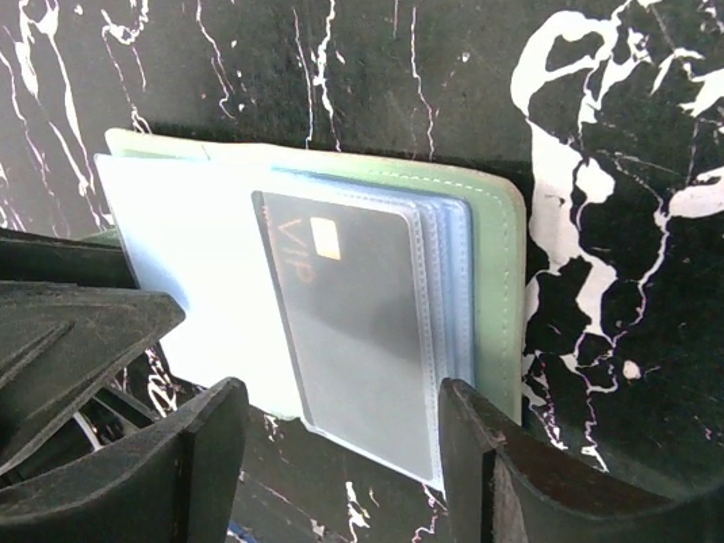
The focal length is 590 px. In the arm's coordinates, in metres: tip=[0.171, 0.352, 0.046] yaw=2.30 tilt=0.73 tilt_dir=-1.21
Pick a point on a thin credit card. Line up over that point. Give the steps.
Thin credit card: pixel (345, 264)
Where the gripper would land: (382, 355)
Gap right in the picture ≈ -0.012 m
Gap up in the picture ≈ 0.026 m
Picture right, in the arm's axes = (cos(yaw), sin(yaw)) = (cos(2.30), sin(2.30)) = (-0.666, 0.746)
Picture up, in the arm's axes = (-sin(yaw), cos(yaw)) = (-0.746, -0.666)
Move = gap right · picture right + gap up · picture up = -0.012 · (-0.666, 0.746) + 0.026 · (-0.746, -0.666) = (-0.011, -0.026) m
Target = tip + move = (0.171, 0.352) + (-0.011, -0.026) = (0.160, 0.326) m
Length of the move = √((-0.011)² + (-0.026)²) = 0.028 m
Lined up before moving (within 0.02 m)? 0.028 ≥ 0.02, so no
